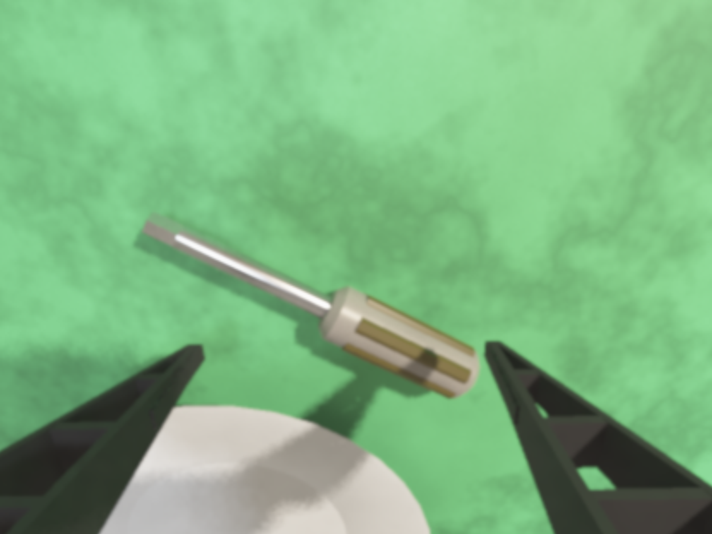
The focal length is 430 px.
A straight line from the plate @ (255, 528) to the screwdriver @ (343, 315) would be 12.5 cm long.
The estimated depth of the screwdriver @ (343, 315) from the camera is 13.9 cm.
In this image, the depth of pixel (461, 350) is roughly 14.9 cm.
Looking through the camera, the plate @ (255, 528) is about 19.5 cm away.
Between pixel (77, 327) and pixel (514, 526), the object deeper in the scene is pixel (514, 526).
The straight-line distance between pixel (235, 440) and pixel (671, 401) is 18.1 cm.
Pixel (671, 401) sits 17.3 cm from the camera.
